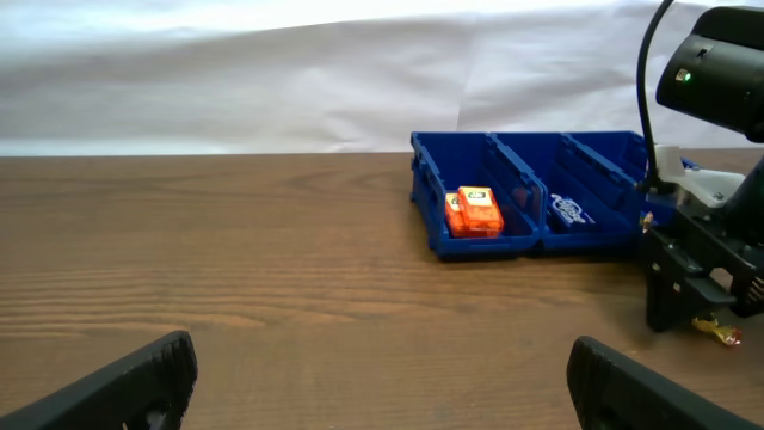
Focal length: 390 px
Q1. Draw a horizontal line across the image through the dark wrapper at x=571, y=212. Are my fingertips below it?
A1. yes

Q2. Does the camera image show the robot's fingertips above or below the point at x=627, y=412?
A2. above

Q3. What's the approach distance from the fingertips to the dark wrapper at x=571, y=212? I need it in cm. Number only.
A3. 30.5

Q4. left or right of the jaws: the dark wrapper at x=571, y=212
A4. right

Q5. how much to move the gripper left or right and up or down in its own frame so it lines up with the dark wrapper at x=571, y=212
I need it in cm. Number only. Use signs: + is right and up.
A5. 18.8, -10.3

